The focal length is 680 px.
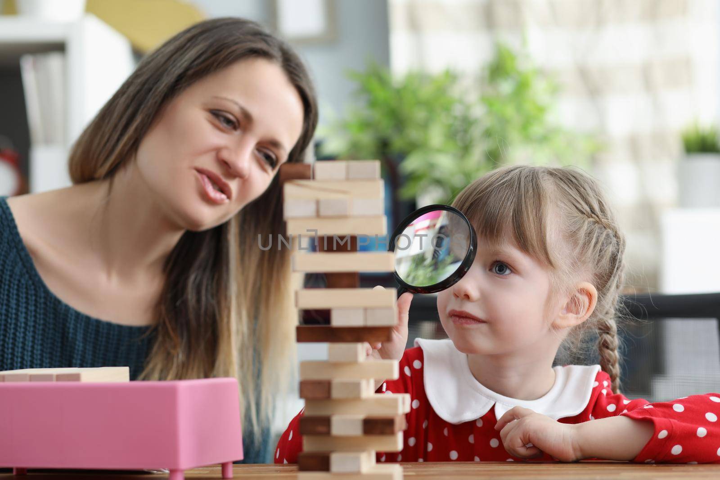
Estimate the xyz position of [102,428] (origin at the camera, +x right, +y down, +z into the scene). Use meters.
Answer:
(-0.24, 0.18, 0.64)

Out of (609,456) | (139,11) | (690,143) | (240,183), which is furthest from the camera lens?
(690,143)

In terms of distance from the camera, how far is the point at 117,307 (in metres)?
1.43

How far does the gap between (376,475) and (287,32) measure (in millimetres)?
2850

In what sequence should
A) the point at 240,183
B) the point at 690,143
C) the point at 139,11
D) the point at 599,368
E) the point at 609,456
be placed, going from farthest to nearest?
the point at 690,143, the point at 139,11, the point at 240,183, the point at 599,368, the point at 609,456

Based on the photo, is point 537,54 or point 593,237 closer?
point 593,237

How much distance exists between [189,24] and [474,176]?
1206 mm

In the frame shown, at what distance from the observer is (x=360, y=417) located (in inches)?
25.2

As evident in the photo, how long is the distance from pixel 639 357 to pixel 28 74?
6.11 ft

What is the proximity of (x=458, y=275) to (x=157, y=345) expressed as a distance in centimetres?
78

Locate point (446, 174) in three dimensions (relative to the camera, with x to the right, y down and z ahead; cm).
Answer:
(34, -26, 267)

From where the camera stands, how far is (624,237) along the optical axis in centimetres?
112

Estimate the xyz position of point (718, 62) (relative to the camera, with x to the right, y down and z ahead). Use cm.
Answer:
(163, -81, 308)

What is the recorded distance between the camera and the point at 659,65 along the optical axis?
3021 mm

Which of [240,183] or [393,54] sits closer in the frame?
[240,183]

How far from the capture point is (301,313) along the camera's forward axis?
125 cm

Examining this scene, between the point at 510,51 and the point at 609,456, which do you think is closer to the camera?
the point at 609,456

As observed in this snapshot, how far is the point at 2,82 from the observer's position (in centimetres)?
235

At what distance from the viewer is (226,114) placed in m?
1.22

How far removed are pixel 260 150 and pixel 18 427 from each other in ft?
2.34

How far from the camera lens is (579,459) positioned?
0.82m

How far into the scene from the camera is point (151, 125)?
4.27 ft

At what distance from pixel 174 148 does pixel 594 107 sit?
2.36m
